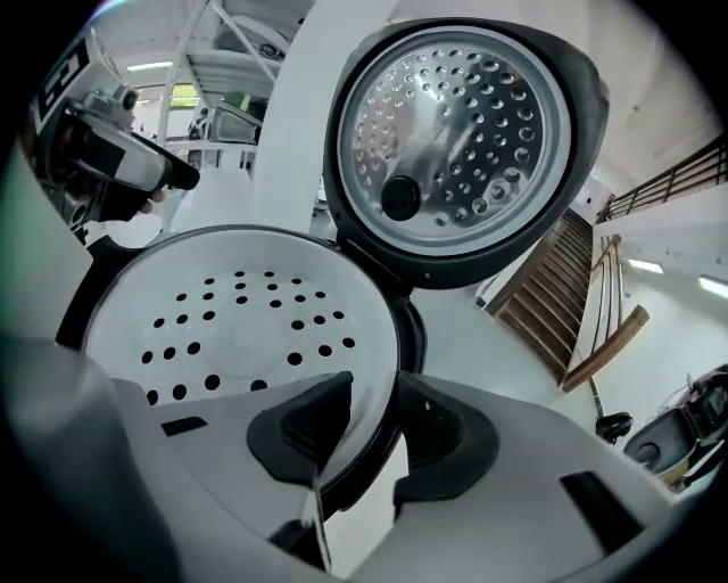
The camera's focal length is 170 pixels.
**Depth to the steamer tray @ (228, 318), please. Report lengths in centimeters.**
13.2

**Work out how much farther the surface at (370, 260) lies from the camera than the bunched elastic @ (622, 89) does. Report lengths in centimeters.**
No bunched elastic visible.

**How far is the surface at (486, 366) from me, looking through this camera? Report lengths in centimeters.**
120.5

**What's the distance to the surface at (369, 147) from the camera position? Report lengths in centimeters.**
15.7

